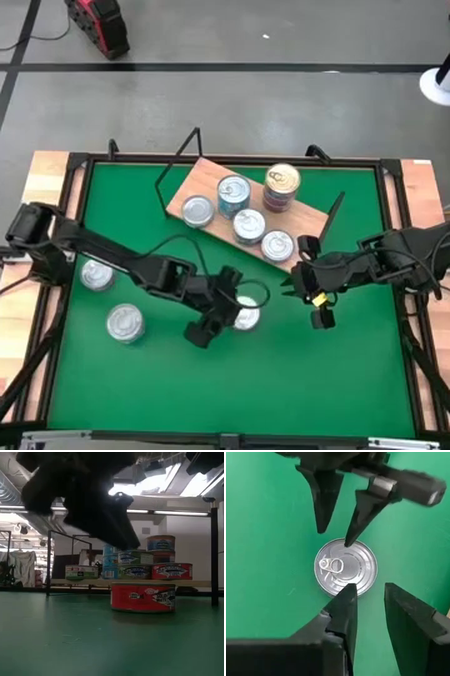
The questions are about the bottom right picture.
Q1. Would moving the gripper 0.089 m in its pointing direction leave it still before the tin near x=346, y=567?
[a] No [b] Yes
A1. [b]

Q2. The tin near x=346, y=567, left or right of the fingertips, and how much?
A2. 1.3 cm left.

